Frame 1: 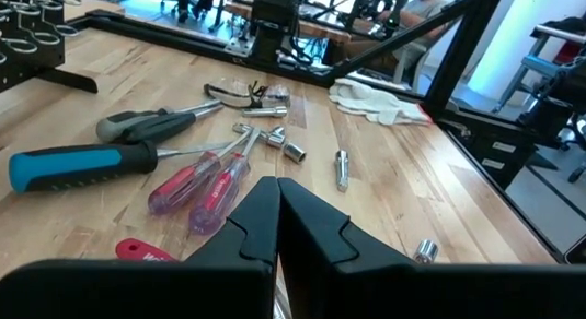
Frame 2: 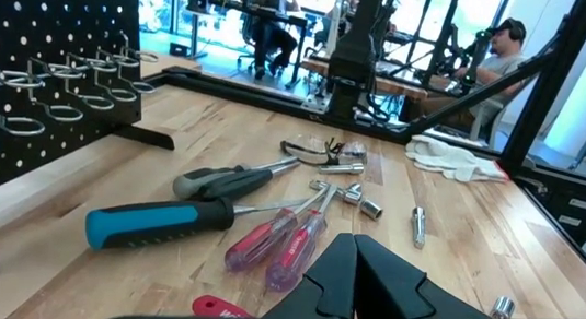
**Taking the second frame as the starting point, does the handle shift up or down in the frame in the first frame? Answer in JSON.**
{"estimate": "up"}

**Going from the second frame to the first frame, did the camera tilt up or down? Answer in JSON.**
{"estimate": "down"}

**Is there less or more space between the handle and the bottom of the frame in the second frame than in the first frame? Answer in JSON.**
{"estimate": "less"}

